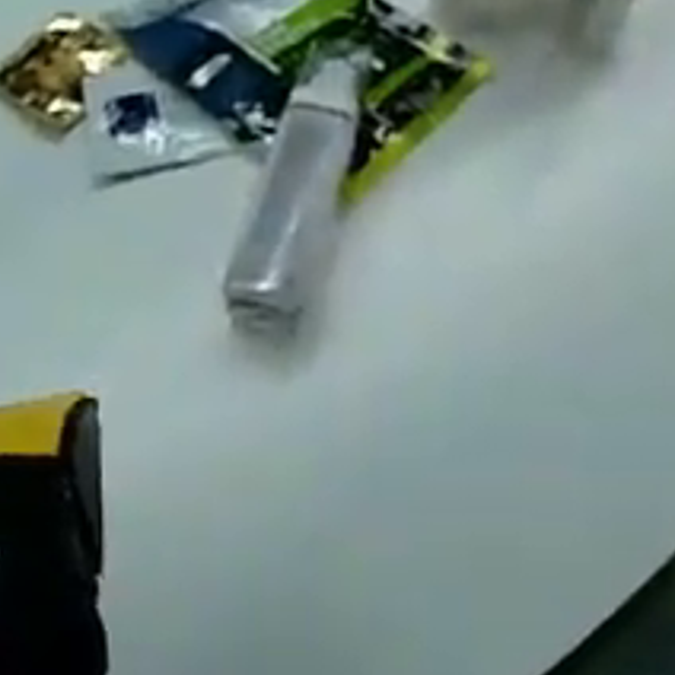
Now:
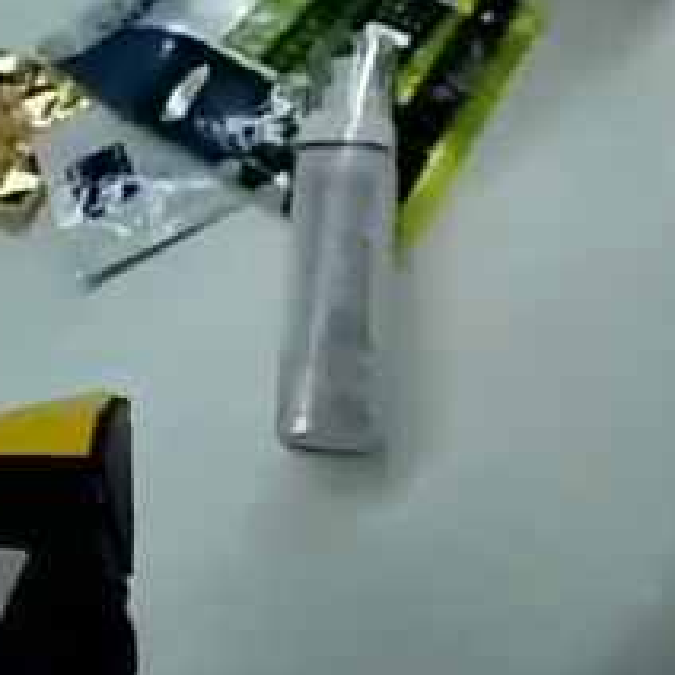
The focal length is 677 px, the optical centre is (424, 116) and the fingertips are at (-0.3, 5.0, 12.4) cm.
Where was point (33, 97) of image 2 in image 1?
[89, 50]
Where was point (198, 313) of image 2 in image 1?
[185, 219]
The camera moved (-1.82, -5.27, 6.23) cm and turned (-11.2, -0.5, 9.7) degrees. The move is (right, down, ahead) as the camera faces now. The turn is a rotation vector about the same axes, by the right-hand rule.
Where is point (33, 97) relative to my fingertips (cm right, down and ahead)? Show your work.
In image 1: (89, 50)
Lens distortion: noticeable, but triangulation still works here
Without the rotation = (89, 50) rotated by (11.2, 0.5, -9.7) degrees = (68, -27)
Disparity in y = -27 - 97 = -124 px
Pixels from centre = -27 - 116 = -143 px
Depth = (focal length * move down - pixels from centre * move ahead) / disparity = (677 * (-5.27) - (-143) * 6.23) / (-124) = (-3567.79 - (-890.89)) / (-124) = -2676.9 / (-124) = 21.6 cm
Right of the camera: about -14.2 cm
Down from the camera: about -0.7 cm
Offset = (right, down, depth) - fingertips = (-14.2, -0.7, 21.6) - (-0.3, 5.0, 12.4) = (-13.9, -5.7, 9.2) cm
Between the fingers? no
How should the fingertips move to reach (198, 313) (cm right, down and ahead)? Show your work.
In image 1: (185, 219)
Lens distortion: noticeable, but triangulation still works here
Without the rotation = (185, 219) rotated by (11.2, 0.5, -9.7) degrees = (205, 124)
Disparity in y = 124 - 313 = -189 px
Pixels from centre = 124 - 116 = 8 px
Depth = (focal length * move down - pixels from centre * move ahead) / disparity = (677 * (-5.27) - 8 * 6.23) / (-189) = (-3567.79 - 49.84) / (-189) = -3617.63 / (-189) = 19.1 cm
Right of the camera: about -6.9 cm
Down from the camera: about 6.0 cm
Offset = (right, down, depth) - fingertips = (-6.9, 6.0, 19.1) - (-0.3, 5.0, 12.4) = (-6.6, 1.0, 6.7) cm
Between the fingers? no
